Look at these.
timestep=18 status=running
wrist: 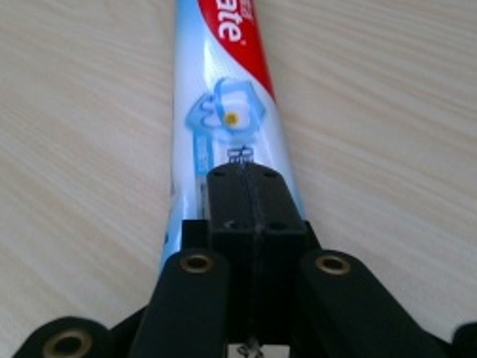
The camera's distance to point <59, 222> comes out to 166 mm.
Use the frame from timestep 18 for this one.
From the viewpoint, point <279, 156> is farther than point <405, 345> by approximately 82 mm.
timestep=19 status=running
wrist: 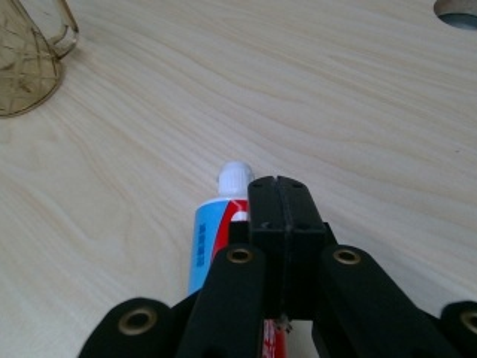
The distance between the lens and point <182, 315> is 63 mm.
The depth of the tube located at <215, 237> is 116 mm.
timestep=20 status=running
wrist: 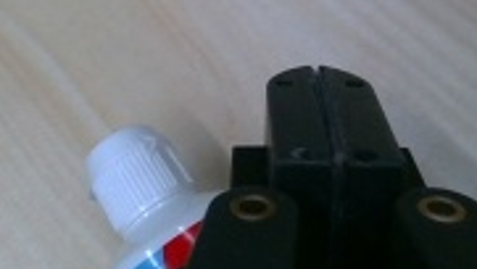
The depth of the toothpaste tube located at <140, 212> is 97 mm.
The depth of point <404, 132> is 133 mm.
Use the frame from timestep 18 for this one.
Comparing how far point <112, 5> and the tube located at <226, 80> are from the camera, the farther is point <112, 5>.
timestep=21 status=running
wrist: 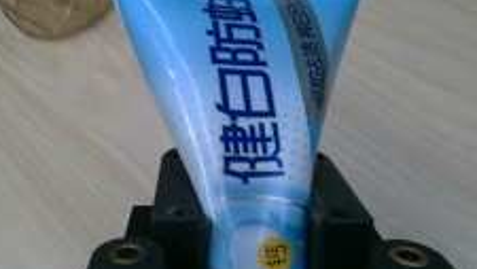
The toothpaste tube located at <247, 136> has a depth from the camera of 82 mm.
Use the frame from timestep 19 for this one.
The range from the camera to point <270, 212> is 86 mm.
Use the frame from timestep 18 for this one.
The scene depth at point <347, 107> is 193 mm.
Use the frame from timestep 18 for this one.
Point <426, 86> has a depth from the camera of 199 mm.
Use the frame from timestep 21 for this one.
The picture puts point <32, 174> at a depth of 218 mm.
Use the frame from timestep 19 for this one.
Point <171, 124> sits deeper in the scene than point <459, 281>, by 75 mm.
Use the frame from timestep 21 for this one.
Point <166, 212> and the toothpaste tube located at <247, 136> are 20 mm apart.
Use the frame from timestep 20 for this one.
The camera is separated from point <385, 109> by 135 mm.
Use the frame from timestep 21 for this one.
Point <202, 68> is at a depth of 84 mm.
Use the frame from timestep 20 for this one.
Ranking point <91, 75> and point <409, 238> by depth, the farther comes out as point <91, 75>.
